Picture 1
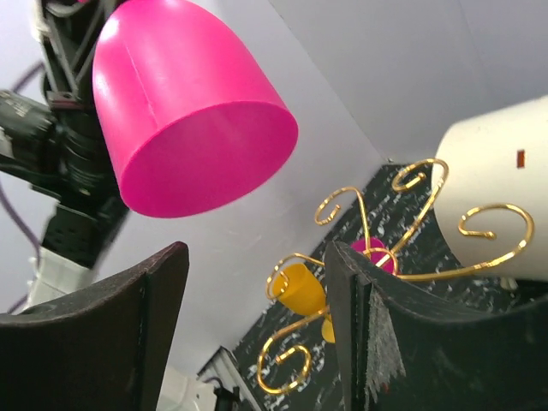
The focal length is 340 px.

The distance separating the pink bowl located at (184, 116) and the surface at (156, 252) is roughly 761mm.
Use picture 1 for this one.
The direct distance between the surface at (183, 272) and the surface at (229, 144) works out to 63mm.
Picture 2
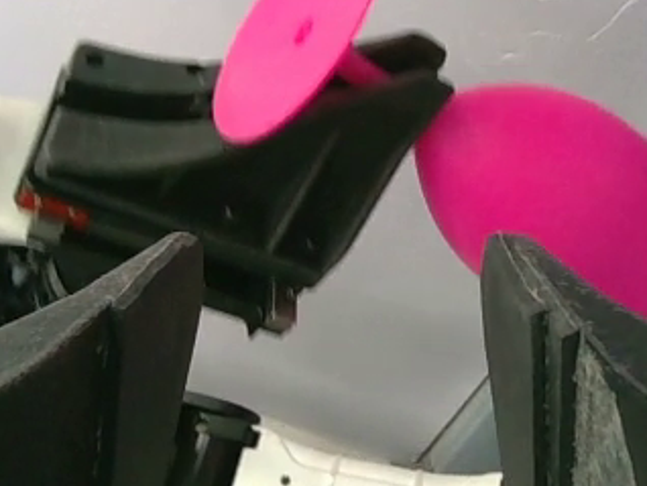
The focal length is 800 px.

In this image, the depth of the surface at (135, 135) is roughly 242mm.
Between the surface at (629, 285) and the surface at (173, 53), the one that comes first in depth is the surface at (629, 285).
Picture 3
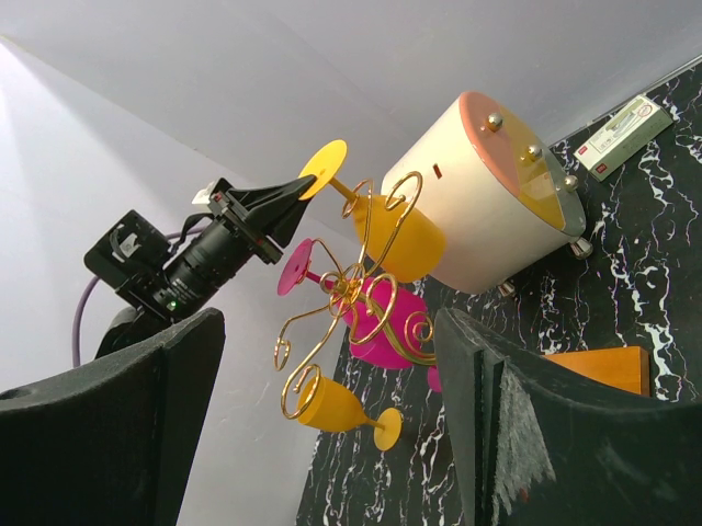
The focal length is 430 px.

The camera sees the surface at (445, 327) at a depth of 132mm.
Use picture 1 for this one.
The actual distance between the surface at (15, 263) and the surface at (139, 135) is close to 780mm.
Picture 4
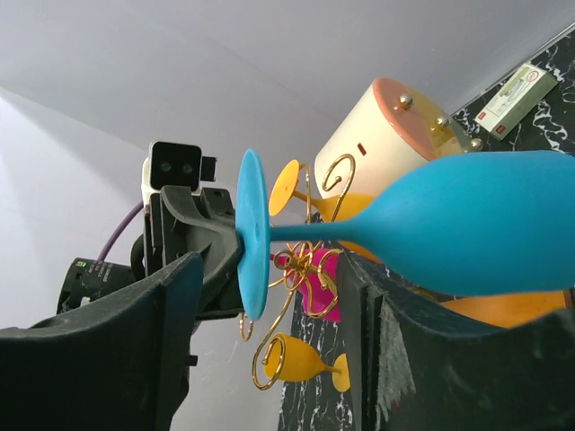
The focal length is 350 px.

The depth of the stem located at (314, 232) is 163mm.
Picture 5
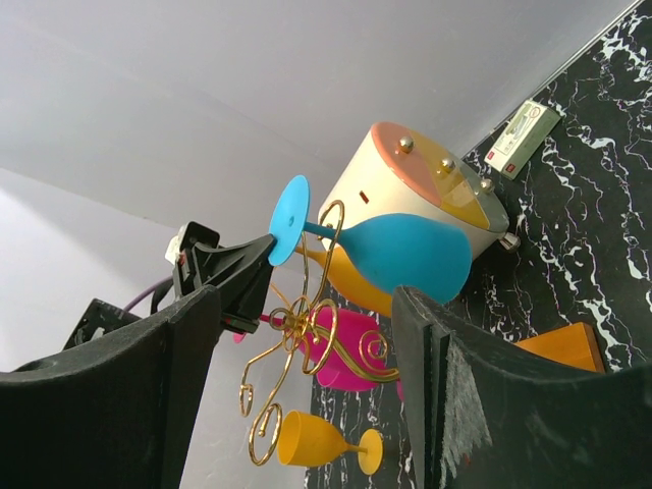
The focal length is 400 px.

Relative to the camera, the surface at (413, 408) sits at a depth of 118mm.
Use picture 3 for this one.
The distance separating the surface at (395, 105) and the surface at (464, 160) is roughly 360mm.
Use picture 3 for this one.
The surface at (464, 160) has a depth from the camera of 504mm.
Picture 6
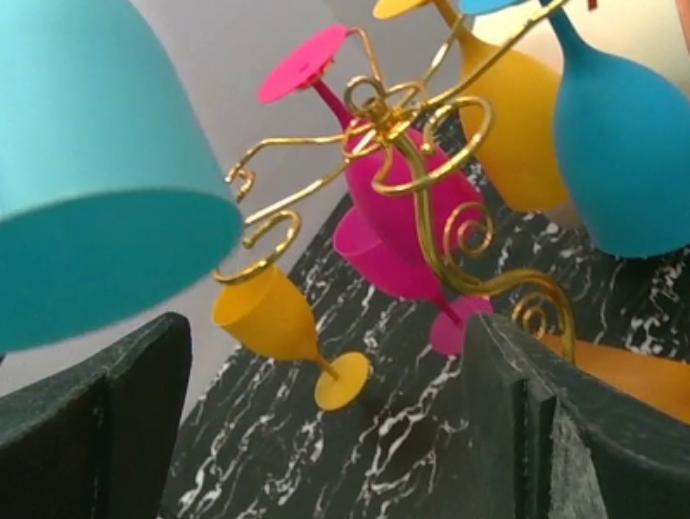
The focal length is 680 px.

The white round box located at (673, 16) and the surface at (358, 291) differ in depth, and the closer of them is the white round box located at (673, 16).
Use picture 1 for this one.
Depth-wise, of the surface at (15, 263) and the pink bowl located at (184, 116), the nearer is the pink bowl located at (184, 116).
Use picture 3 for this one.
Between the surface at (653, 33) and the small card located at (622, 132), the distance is 150mm.
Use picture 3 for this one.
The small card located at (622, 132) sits 589mm from the camera.
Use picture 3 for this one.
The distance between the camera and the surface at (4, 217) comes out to 788mm.
